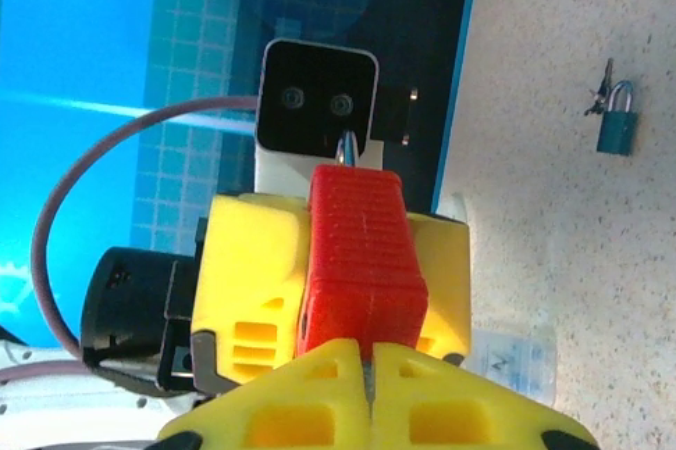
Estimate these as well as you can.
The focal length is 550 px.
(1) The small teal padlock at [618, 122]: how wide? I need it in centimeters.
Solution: 1.8 centimeters
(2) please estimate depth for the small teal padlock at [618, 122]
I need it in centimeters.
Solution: The small teal padlock at [618, 122] sits about 30.1 centimeters away.
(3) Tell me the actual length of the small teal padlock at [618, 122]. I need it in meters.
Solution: 0.042 meters end to end.
